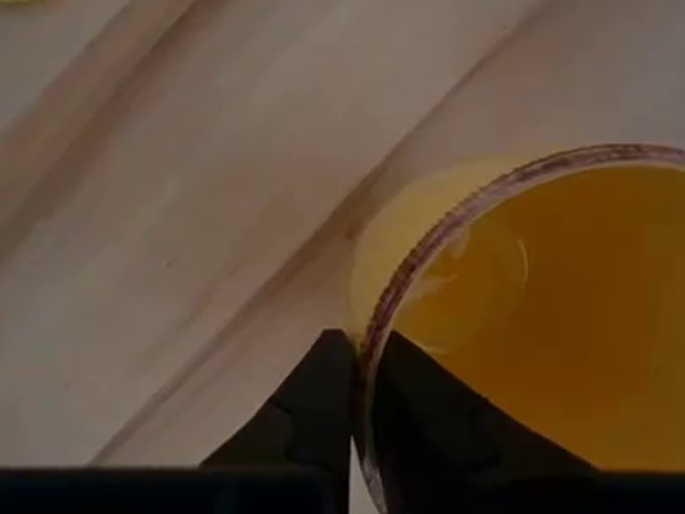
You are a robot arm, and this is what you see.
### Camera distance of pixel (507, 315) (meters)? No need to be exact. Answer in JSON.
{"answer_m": 0.18}

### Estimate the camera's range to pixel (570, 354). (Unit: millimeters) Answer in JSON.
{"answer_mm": 154}

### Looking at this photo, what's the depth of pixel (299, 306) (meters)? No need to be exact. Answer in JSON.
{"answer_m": 0.20}

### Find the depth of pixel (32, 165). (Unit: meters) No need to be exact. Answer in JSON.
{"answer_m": 0.17}

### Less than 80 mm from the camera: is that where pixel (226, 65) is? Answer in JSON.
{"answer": false}

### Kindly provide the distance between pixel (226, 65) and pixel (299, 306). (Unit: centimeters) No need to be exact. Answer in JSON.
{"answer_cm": 8}

